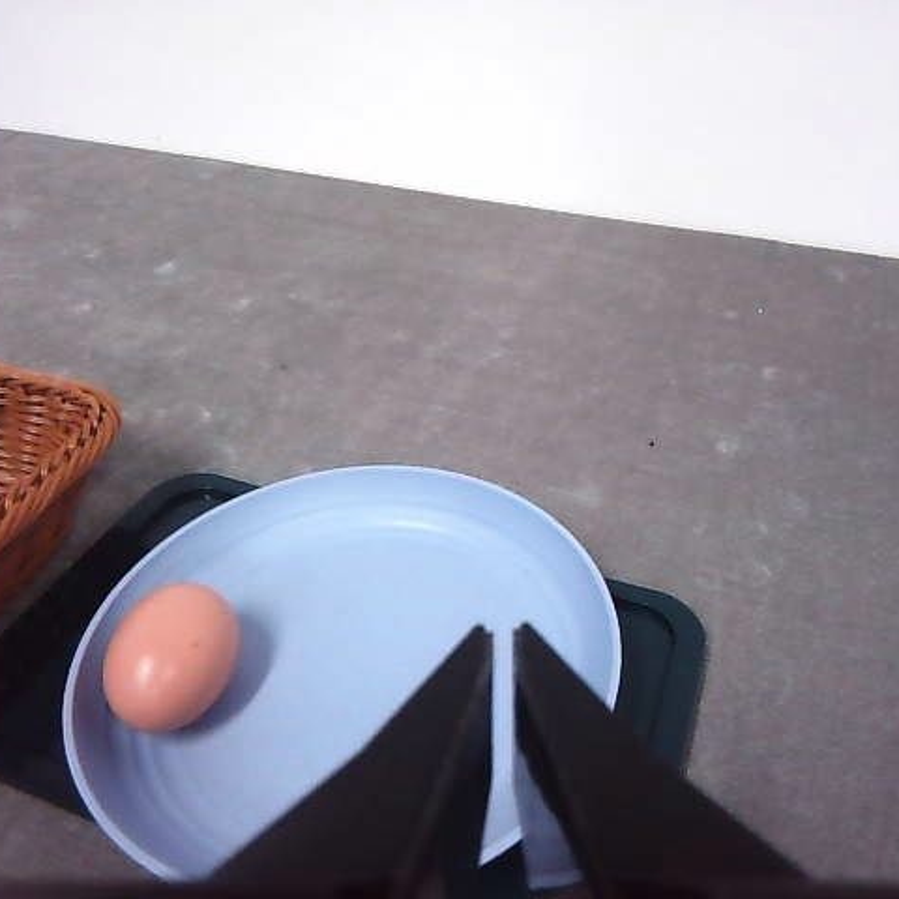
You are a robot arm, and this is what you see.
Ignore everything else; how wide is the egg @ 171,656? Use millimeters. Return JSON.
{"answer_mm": 43}
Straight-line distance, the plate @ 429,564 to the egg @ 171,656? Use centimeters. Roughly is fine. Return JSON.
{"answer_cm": 12}
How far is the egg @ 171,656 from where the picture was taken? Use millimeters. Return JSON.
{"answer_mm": 290}
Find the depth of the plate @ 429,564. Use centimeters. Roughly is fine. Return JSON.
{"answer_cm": 37}
